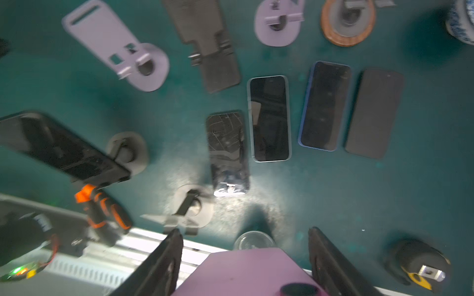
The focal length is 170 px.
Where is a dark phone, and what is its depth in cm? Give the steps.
Pixel: (379, 97)
Endpoints: (354, 107), (394, 117)
Span in pixels = √((394 - 354)² + (117 - 107)²) = 41 px
True span ≈ 7.3 cm
Distance from the camera = focal length · true span / span in pixels = 170 · 7.3 / 41 = 30.3 cm
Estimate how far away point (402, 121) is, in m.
0.303
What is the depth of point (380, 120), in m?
0.304
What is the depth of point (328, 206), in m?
0.316
